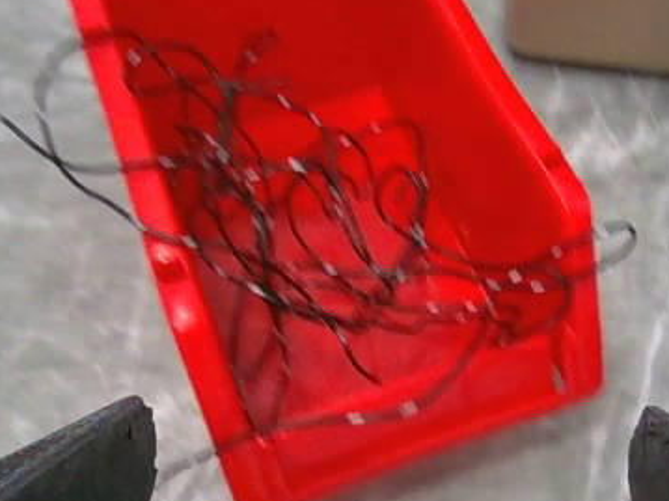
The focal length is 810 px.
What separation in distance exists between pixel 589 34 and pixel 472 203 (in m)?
0.104

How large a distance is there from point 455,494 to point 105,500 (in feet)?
0.514

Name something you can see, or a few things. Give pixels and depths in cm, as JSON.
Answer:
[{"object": "red bin", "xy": [382, 2], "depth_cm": 30.8}]

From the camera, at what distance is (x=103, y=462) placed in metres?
0.127

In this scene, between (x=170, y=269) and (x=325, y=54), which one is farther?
(x=325, y=54)

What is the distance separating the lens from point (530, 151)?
0.239 m

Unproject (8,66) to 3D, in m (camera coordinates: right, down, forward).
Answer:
(-0.135, -0.076, 0.361)

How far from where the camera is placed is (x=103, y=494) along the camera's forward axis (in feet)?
0.414

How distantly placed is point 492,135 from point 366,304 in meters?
0.077

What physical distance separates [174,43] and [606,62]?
0.185 m

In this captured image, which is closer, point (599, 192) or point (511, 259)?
point (511, 259)

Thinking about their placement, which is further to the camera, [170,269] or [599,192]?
[599,192]

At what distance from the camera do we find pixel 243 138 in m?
0.312

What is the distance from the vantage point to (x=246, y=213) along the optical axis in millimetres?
311

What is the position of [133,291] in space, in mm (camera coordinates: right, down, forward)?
(-72, 15, 300)

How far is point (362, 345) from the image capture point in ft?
0.935

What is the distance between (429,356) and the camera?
283mm

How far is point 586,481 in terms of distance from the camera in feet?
0.850
